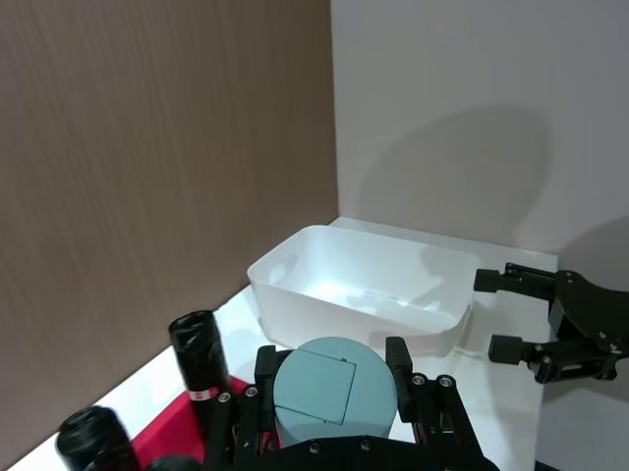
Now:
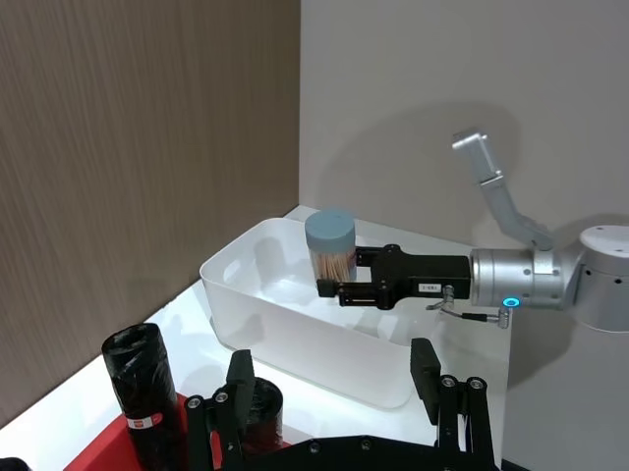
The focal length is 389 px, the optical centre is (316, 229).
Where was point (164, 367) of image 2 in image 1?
[218, 348]
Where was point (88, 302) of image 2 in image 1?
[155, 301]
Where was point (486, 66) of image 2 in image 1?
[514, 69]
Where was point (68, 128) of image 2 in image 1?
[137, 151]
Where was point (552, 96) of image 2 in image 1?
[584, 93]
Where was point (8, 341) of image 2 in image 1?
[93, 331]
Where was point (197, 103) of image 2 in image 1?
[242, 125]
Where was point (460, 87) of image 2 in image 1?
[489, 92]
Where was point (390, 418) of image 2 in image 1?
hidden
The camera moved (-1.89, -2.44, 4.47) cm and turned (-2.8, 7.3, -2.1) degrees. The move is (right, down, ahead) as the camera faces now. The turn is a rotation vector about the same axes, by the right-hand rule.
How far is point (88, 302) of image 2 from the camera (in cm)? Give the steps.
Same point in image 1: (155, 301)
Lens distortion: small
With the camera's turn undone = (155, 301) rotated by (2.8, -7.3, 2.1) degrees = (93, 278)
Parallax in y = 278 - 302 = -24 px
Pixels from centre = 278 - 229 = 49 px
Depth = (focal length · move down - pixels from centre · move ahead) / parallax = (389 · (-2.44) - 49 · 4.47) / (-24) = (-949.16 - 219.03) / (-24) = -1168.19 / (-24) = 48.7 cm
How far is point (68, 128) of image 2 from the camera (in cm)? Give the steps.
Same point in image 1: (137, 151)
Lens distortion: small
With the camera's turn undone = (137, 151) rotated by (2.8, -7.3, 2.1) degrees = (74, 117)
Parallax in y = 117 - 128 = -11 px
Pixels from centre = 117 - 229 = -112 px
Depth = (focal length · move down - pixels from centre · move ahead) / parallax = (389 · (-2.44) - (-112) · 4.47) / (-11) = (-949.16 - (-500.64)) / (-11) = -448.52 / (-11) = 40.8 cm
